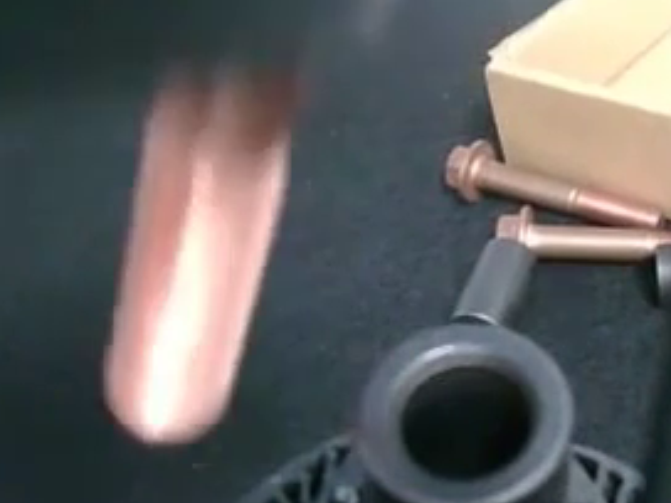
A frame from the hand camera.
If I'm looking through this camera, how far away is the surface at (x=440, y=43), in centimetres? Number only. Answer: 45.6
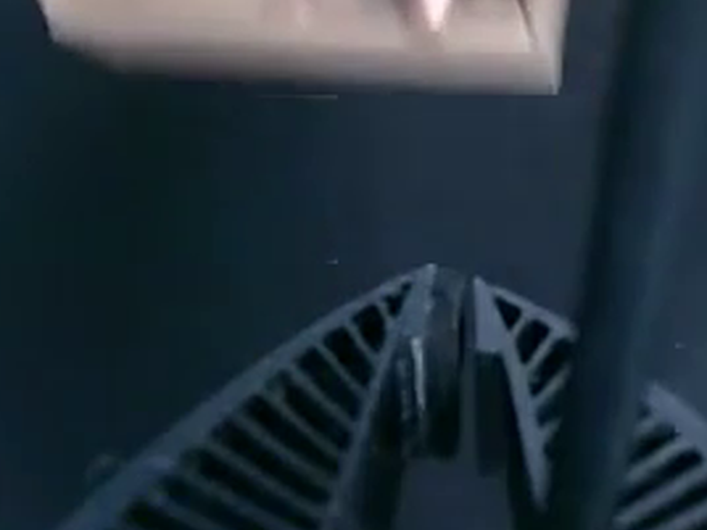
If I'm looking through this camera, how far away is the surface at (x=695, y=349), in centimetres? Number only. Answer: 33.9
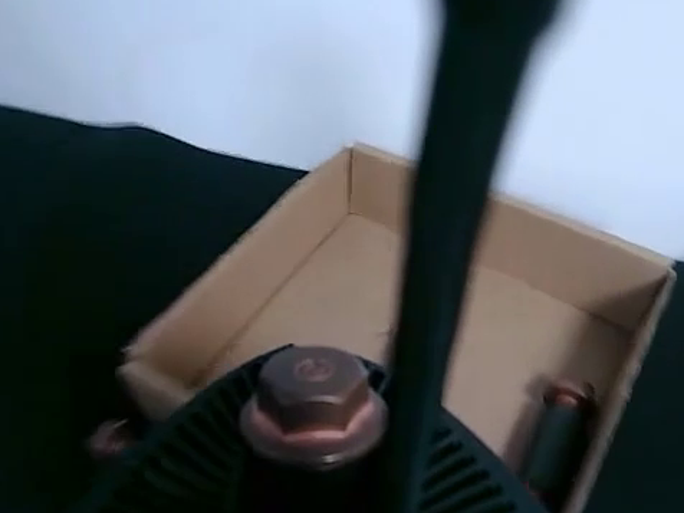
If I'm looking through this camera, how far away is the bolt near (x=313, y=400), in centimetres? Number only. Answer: 9.2
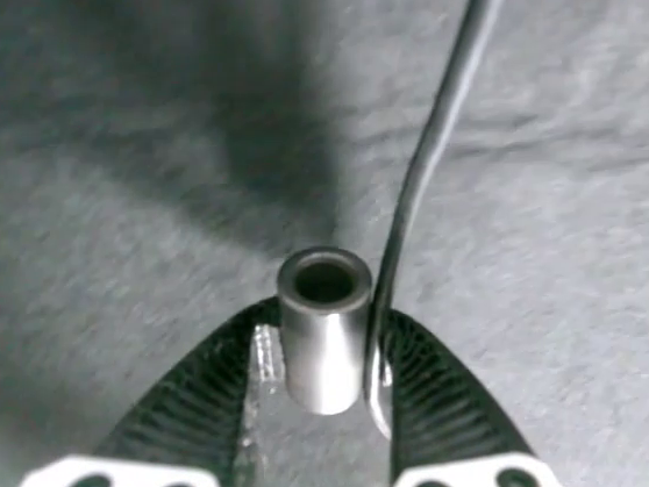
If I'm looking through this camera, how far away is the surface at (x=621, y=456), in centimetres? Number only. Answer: 20.4
